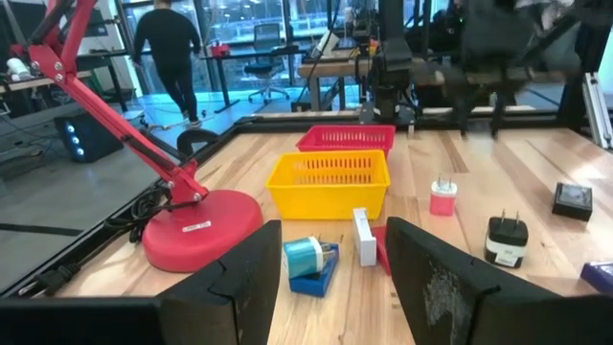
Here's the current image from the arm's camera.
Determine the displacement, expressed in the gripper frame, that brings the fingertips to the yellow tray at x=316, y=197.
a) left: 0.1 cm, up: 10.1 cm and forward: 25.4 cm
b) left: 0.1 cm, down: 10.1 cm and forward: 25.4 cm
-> b) left: 0.1 cm, down: 10.1 cm and forward: 25.4 cm
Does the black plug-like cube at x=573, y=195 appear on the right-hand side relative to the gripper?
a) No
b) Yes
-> b) Yes
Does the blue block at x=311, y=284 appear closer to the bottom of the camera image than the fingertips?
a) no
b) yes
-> b) yes
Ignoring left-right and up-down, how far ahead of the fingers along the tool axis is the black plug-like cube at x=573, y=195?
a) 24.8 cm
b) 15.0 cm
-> a) 24.8 cm
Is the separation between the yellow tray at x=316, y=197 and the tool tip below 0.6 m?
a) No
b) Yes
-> b) Yes
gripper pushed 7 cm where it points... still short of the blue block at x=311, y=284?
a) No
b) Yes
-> b) Yes
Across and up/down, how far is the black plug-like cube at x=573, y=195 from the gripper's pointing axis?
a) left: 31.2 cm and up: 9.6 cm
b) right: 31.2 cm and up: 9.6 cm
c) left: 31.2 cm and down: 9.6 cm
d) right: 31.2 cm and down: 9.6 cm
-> d) right: 31.2 cm and down: 9.6 cm
